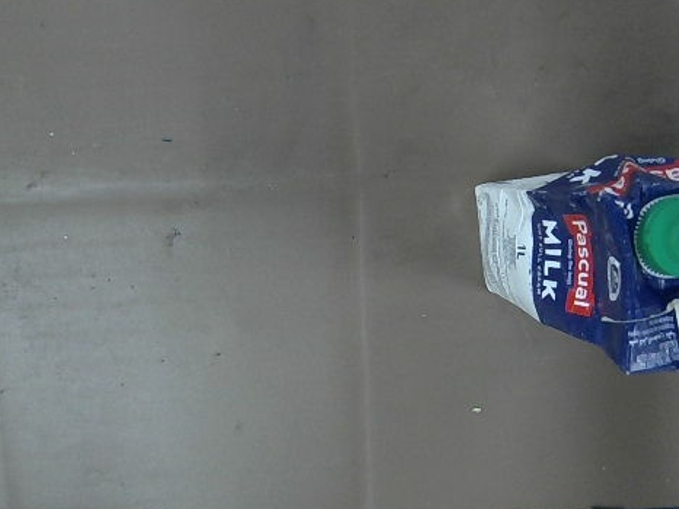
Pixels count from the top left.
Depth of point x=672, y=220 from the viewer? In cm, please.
It's about 25.7 cm away.
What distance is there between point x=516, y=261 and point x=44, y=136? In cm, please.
About 30.1 cm apart.
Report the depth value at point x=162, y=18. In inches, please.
Point x=162, y=18 sits about 16.9 in away.
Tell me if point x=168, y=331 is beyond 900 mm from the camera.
no
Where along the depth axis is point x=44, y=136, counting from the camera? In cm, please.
Around 43.2 cm.
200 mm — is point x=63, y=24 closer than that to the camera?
no
